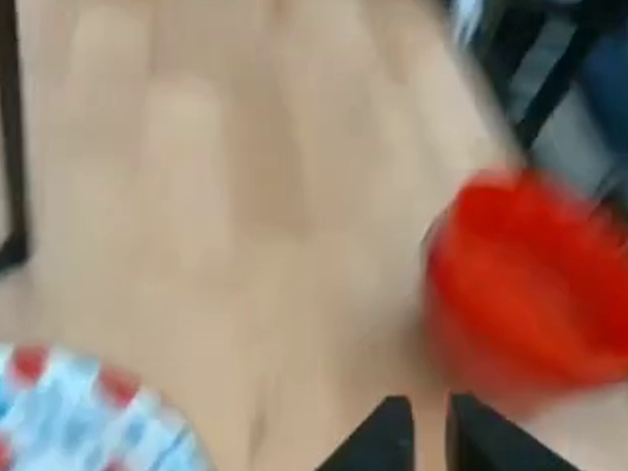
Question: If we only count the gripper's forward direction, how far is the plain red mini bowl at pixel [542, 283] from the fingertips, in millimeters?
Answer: 241 mm.

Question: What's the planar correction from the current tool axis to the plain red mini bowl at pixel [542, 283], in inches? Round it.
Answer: Right: 4 in and down: 2 in.

